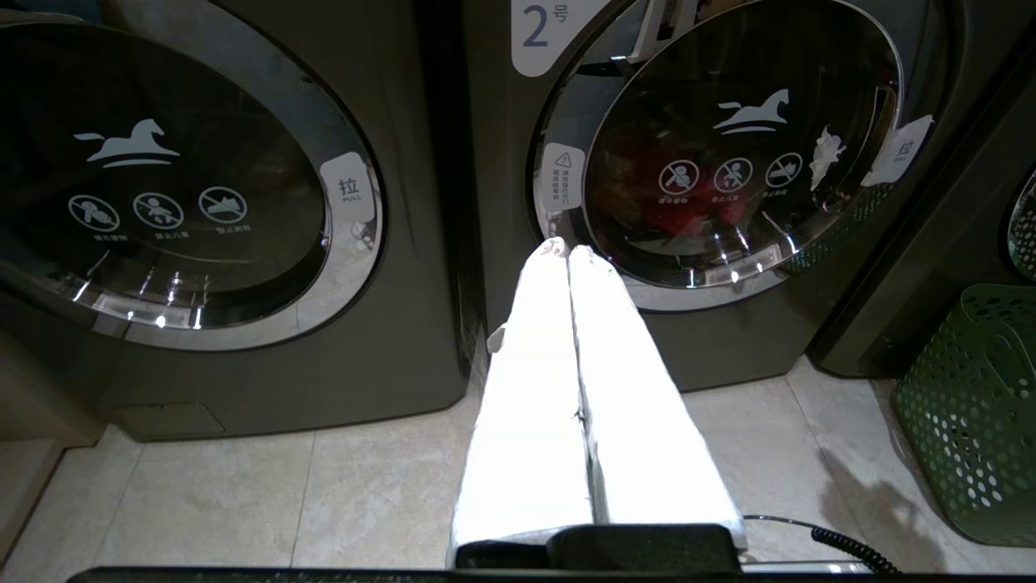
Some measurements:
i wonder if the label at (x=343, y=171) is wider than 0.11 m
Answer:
nope
